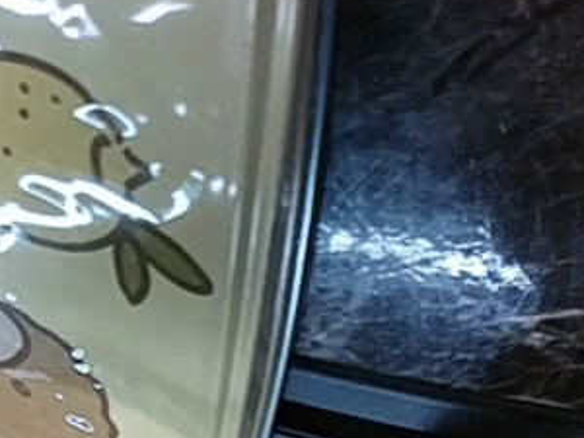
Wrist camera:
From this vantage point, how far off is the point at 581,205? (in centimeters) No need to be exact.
7 centimeters.

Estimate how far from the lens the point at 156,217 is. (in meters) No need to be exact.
Somewhere near 0.08 meters.

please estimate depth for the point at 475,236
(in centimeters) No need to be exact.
The depth is 7 centimeters.

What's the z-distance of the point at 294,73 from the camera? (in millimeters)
Roughly 64 millimeters.

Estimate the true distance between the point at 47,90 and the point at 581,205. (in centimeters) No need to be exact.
Looks like 6 centimeters.

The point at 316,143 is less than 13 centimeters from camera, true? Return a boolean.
True

